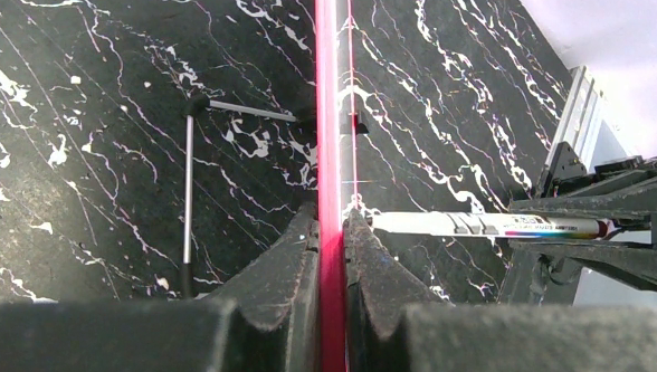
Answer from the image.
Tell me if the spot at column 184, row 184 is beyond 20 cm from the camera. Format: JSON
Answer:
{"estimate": true}
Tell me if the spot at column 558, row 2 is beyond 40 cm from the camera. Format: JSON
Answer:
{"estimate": true}
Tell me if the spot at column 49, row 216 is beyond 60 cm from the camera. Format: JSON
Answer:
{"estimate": false}
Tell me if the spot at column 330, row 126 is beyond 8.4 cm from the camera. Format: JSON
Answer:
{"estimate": true}
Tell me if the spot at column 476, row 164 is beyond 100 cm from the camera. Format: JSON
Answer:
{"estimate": false}
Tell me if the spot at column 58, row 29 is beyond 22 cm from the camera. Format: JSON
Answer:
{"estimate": true}
